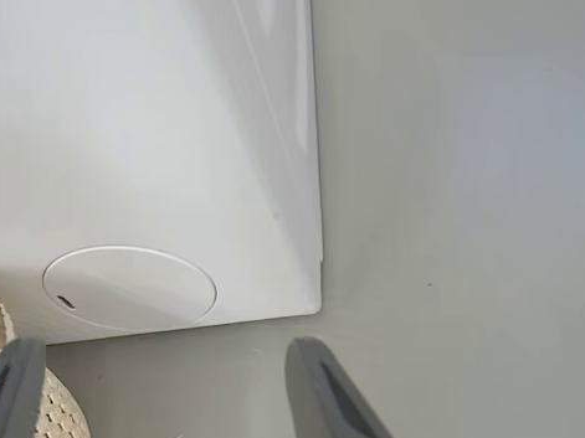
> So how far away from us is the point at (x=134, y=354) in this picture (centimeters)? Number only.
43.4
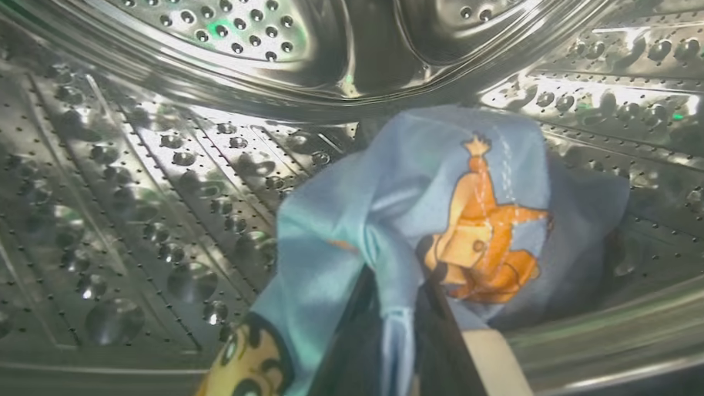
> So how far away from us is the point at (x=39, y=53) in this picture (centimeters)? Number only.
26.1
